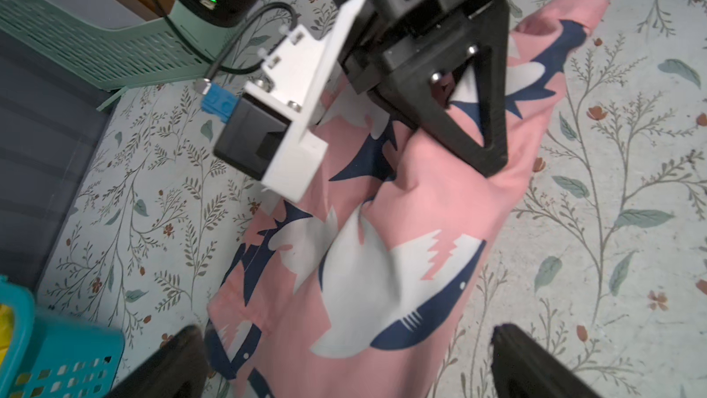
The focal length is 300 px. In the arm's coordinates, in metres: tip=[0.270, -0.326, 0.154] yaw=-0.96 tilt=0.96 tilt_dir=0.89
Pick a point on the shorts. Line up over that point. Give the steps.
Shorts: at (385, 273)
Going straight down, the gripper lands at: (394, 330)
Gap right in the picture ≈ -0.002 m
Gap up in the picture ≈ 0.026 m
Picture right, in the arm's axes = (cos(yaw), sin(yaw)) = (cos(-0.96), sin(-0.96)) = (0.574, -0.819)
Picture up, in the arm's axes = (-sin(yaw), cos(yaw)) = (0.819, 0.574)
Move = gap right × picture right + gap up × picture up = -0.002 × (0.574, -0.819) + 0.026 × (0.819, 0.574) = (0.020, 0.017) m
Target = tip + move = (0.270, -0.326) + (0.020, 0.017) = (0.290, -0.309) m
Distance to move = √(0.020² + 0.017²) = 0.026 m
Lined up to begin with (within 0.02 m)? 0.026 ≥ 0.02, so no
